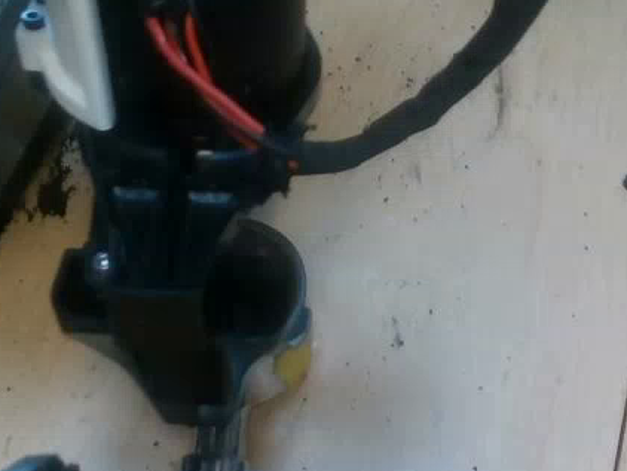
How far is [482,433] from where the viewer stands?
0.30m

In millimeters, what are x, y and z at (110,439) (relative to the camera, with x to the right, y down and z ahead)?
(-69, 69, 306)

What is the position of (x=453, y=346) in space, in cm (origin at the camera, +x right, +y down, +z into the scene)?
(5.0, 4.0, 31.8)

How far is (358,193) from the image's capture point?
35.5 centimetres

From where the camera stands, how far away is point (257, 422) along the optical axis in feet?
1.01

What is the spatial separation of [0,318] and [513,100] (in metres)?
0.22

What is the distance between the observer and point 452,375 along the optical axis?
0.31 m

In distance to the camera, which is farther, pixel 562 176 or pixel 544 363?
pixel 562 176

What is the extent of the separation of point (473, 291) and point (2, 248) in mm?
178

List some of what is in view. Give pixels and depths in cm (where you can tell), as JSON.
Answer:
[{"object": "metal holder", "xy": [257, 293]}, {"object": "wooden table", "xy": [513, 293], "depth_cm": 32.8}]

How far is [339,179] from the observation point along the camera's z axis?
1.176 ft

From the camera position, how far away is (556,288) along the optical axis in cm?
32.8

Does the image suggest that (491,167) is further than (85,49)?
Yes

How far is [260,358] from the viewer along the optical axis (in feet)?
0.90

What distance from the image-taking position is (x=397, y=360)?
31.6cm

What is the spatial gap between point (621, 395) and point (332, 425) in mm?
100

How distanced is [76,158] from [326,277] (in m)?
0.12

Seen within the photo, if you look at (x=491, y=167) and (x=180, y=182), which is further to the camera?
(x=491, y=167)
